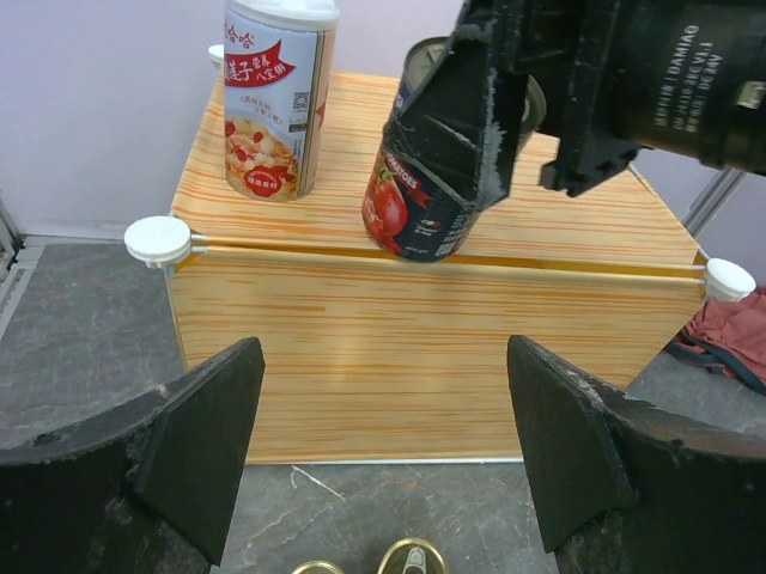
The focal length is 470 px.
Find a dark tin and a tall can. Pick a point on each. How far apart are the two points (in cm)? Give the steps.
Dark tin: pixel (411, 215), depth ≈ 25.9 cm
Tall can: pixel (280, 42), depth ≈ 25.6 cm
Gap in the image plane ≈ 12.0 cm
Depth gap = 25.9 - 25.6 = 0.3 cm
Total distance = sqrt(gap in the image plane^2 + depth gap^2) = sqrt(12.0^2 + 0.3^2) = 12.0 cm
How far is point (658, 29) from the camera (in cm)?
14.4
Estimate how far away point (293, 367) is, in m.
0.38
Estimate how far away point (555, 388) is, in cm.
10.2
